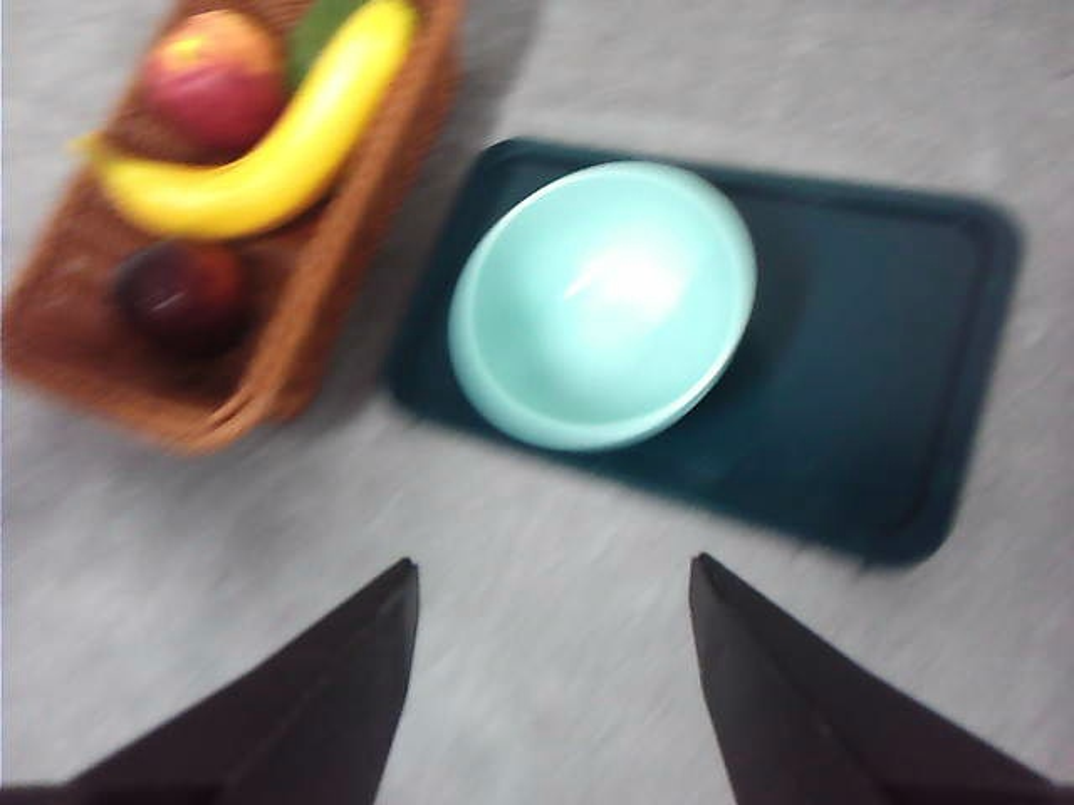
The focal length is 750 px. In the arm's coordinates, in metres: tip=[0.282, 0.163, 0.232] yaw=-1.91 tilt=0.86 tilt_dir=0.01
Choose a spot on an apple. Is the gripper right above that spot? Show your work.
Apple: pixel (213, 76)
Where the gripper would land: (736, 677)
Error right in the image ~ -0.234 m
Error up in the image ~ 0.299 m
Image right, in the arm's axes = (cos(yaw), sin(yaw)) = (cos(-1.91), sin(-1.91)) = (-0.333, -0.943)
Image up, in the arm's axes = (-sin(yaw), cos(yaw)) = (0.943, -0.333)
Move = error right * image right + error up * image up = -0.234 * (-0.333, -0.943) + 0.299 * (0.943, -0.333) = (0.360, 0.121) m
Goal = tip + move = (0.282, 0.163) + (0.360, 0.121) = (0.642, 0.284) m
Distance to move = sqrt(0.360**2 + 0.121**2) = 0.380 m
Lined up (within 0.02 m)? 0.380 >= 0.02, so no
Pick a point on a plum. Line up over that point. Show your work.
Plum: pixel (185, 292)
Where the gripper would land: (736, 677)
Error right in the image ~ -0.239 m
Error up in the image ~ 0.175 m
Image right, in the arm's axes = (cos(yaw), sin(yaw)) = (cos(-1.91), sin(-1.91)) = (-0.333, -0.943)
Image up, in the arm's axes = (-sin(yaw), cos(yaw)) = (0.943, -0.333)
Move = error right * image right + error up * image up = -0.239 * (-0.333, -0.943) + 0.175 * (0.943, -0.333) = (0.245, 0.167) m
Goal = tip + move = (0.282, 0.163) + (0.245, 0.167) = (0.527, 0.330) m
Distance to move = sqrt(0.245**2 + 0.167**2) = 0.297 m
Lined up already (within 0.02 m)? 0.297 >= 0.02, so no
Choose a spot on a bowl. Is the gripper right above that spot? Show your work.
Bowl: pixel (604, 302)
Where the gripper would land: (736, 677)
Error right in the image ~ -0.043 m
Error up in the image ~ 0.166 m
Image right, in the arm's axes = (cos(yaw), sin(yaw)) = (cos(-1.91), sin(-1.91)) = (-0.333, -0.943)
Image up, in the arm's axes = (-sin(yaw), cos(yaw)) = (0.943, -0.333)
Move = error right * image right + error up * image up = -0.043 * (-0.333, -0.943) + 0.166 * (0.943, -0.333) = (0.171, -0.015) m
Goal = tip + move = (0.282, 0.163) + (0.171, -0.015) = (0.453, 0.148) m
Distance to move = sqrt(0.171**2 + (-0.015)**2) = 0.172 m
Lined up (within 0.02 m)? 0.172 >= 0.02, so no
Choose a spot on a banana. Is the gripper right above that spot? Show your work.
Banana: pixel (276, 141)
Where the gripper would land: (736, 677)
Error right in the image ~ -0.204 m
Error up in the image ~ 0.262 m
Image right, in the arm's axes = (cos(yaw), sin(yaw)) = (cos(-1.91), sin(-1.91)) = (-0.333, -0.943)
Image up, in the arm's axes = (-sin(yaw), cos(yaw)) = (0.943, -0.333)
Move = error right * image right + error up * image up = -0.204 * (-0.333, -0.943) + 0.262 * (0.943, -0.333) = (0.315, 0.105) m
Goal = tip + move = (0.282, 0.163) + (0.315, 0.105) = (0.597, 0.268) m
Distance to move = sqrt(0.315**2 + 0.105**2) = 0.332 m
Lined up (within 0.02 m)? 0.332 >= 0.02, so no
